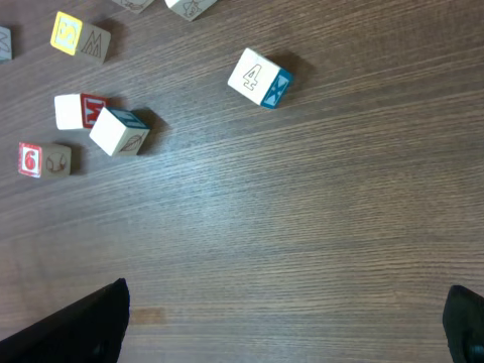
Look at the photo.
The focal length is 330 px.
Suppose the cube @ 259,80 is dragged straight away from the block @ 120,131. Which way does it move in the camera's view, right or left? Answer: Right
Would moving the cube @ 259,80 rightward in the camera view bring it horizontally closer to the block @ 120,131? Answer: No
